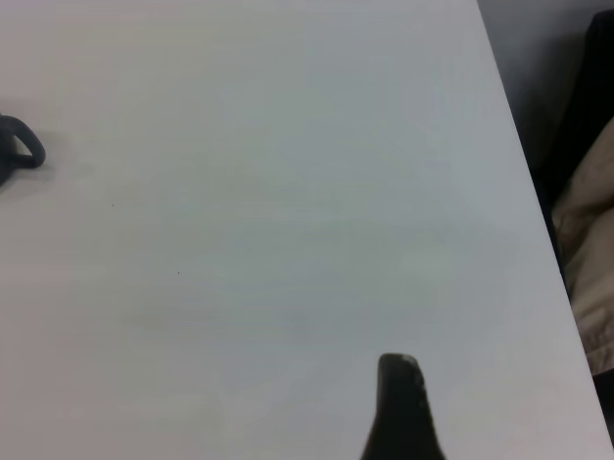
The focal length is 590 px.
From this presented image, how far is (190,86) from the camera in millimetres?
642

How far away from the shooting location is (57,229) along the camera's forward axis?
1.775ft

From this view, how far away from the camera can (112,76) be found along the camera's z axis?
64.5cm

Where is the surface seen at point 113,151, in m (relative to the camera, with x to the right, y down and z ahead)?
(-0.192, -0.078, 0.591)

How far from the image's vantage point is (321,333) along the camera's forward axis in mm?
497

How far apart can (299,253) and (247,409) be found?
146mm

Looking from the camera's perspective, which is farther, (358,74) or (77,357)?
(358,74)

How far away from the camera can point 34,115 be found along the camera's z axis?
611 mm

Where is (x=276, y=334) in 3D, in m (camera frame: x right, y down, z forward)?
(-0.025, 0.087, 0.495)

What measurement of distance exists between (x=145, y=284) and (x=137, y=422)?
118 mm

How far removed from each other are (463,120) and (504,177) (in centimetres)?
8.0

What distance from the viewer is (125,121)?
61.2 cm

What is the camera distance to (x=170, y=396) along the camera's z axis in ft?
1.52

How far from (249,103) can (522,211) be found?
0.30 metres

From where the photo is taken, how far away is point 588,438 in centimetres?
46.0

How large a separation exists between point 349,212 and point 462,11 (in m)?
0.33

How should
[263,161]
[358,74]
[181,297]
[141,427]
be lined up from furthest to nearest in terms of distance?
[358,74], [263,161], [181,297], [141,427]

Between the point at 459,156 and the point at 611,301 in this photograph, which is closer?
the point at 459,156

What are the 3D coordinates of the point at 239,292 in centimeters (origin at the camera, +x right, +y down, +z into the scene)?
(-5.8, 5.4, 51.4)

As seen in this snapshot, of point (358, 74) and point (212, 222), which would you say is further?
point (358, 74)

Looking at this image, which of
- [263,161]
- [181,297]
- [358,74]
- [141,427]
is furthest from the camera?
[358,74]

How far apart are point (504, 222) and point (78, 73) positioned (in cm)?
46.7

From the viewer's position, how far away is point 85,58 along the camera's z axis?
657mm
